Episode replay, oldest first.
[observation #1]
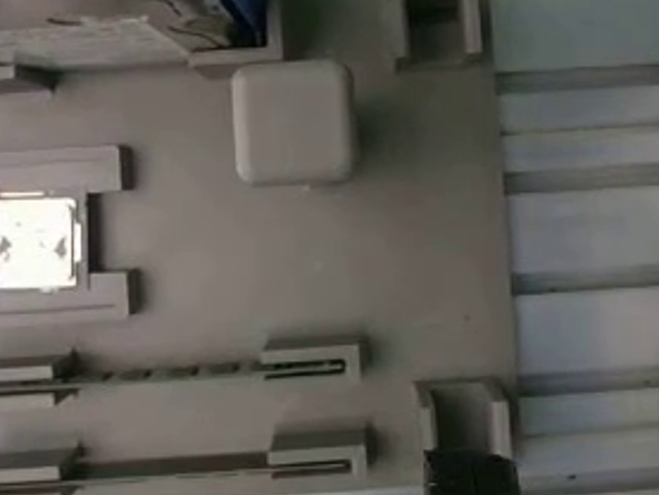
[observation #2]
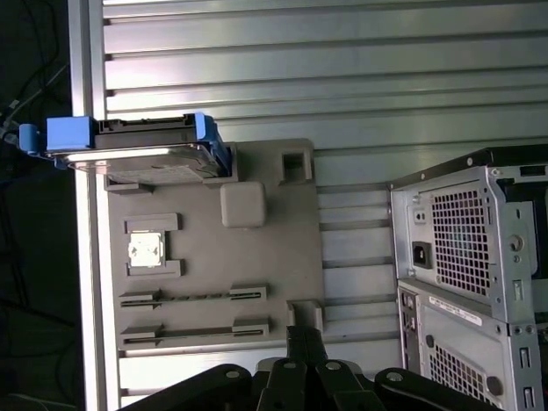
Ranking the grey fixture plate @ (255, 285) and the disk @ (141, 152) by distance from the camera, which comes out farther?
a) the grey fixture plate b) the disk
a

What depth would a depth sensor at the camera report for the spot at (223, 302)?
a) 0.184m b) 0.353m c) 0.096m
b

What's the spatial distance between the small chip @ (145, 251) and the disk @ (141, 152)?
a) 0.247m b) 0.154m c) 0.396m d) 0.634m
b

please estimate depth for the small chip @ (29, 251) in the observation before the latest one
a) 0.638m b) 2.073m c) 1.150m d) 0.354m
d

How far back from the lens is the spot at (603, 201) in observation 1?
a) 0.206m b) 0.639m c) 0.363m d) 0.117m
c

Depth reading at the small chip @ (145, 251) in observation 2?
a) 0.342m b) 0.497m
a

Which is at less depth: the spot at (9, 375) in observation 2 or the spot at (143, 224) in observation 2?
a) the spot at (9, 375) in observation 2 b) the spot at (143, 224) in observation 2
b

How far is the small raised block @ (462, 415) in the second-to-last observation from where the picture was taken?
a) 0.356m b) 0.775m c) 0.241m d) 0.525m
a

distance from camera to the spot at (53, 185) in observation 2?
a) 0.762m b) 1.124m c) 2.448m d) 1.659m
b

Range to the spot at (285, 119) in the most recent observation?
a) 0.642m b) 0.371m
b

